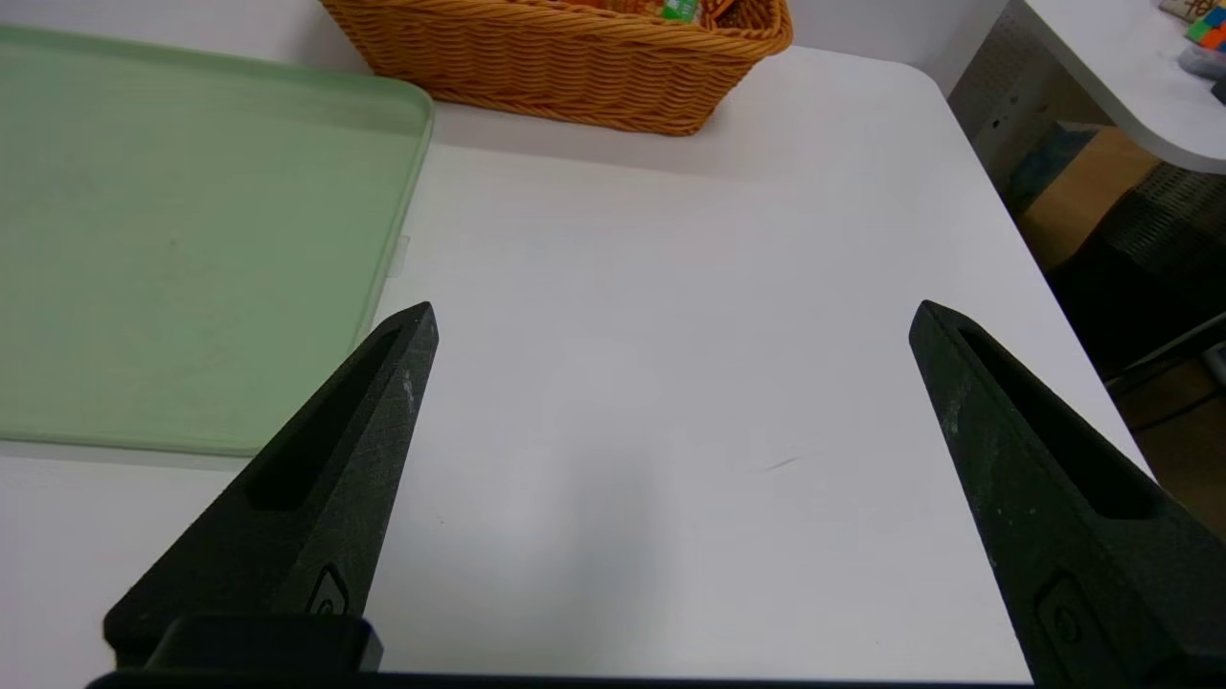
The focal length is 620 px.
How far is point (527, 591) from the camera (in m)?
0.238
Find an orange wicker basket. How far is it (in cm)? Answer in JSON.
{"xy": [577, 63], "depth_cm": 37.3}
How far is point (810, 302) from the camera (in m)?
0.354
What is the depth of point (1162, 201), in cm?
124.5
